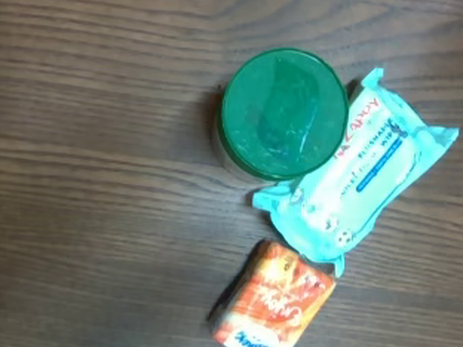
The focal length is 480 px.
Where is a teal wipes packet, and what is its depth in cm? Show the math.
Location: (325, 205)
Edge pixels: (289, 244), (408, 105)
Apparent span = sqrt((408 - 289)**2 + (244 - 105)**2) = 183 px
True span ~ 11.8 cm
Depth = focal length * true span / apparent span = 480 * 11.8 / 183 = 31.0 cm
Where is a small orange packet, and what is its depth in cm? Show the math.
Location: (284, 289)
Edge pixels: (238, 284), (303, 329)
Apparent span = sqrt((303 - 238)**2 + (329 - 284)**2) = 79 px
True span ~ 5.2 cm
Depth = focal length * true span / apparent span = 480 * 5.2 / 79 = 31.6 cm
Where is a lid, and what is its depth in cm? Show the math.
Location: (284, 119)
Edge pixels: (271, 180), (297, 50)
Apparent span = sqrt((297 - 271)**2 + (180 - 50)**2) = 133 px
True span ~ 6.5 cm
Depth = focal length * true span / apparent span = 480 * 6.5 / 133 = 23.5 cm
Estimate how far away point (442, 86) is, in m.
0.331
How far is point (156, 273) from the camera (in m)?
0.332
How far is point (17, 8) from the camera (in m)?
0.312
